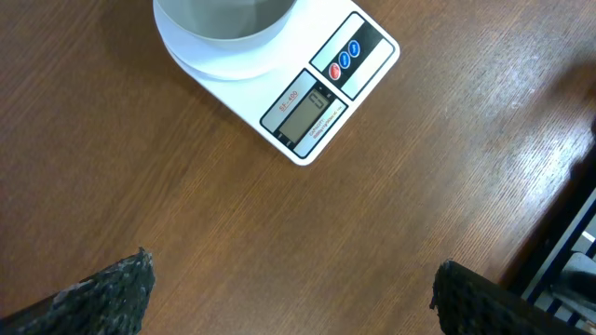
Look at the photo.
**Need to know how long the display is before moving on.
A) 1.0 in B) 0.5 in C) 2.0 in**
C

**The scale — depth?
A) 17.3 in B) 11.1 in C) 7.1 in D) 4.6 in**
B

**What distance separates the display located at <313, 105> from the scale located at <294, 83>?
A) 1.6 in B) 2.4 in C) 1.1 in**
C

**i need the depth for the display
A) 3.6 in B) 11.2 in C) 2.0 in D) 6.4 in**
B

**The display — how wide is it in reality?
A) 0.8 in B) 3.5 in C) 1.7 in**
A

